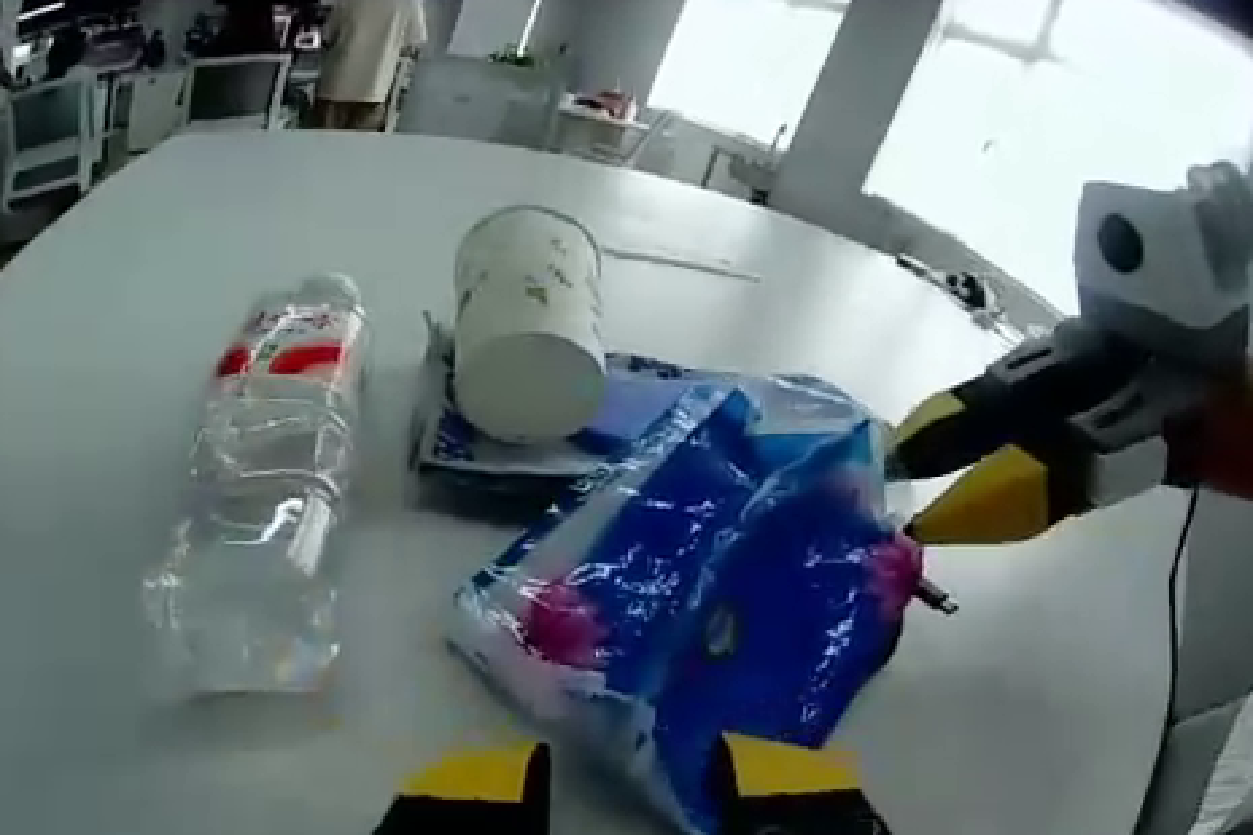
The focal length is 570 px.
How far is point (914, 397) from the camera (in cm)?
46.6
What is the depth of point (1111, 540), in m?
0.417
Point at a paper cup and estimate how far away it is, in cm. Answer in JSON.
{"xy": [526, 338], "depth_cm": 17.5}
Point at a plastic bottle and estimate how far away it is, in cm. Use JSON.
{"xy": [241, 593], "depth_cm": 11.2}
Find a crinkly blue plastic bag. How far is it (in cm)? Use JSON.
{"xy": [718, 585], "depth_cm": 15.3}
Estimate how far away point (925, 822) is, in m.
0.147
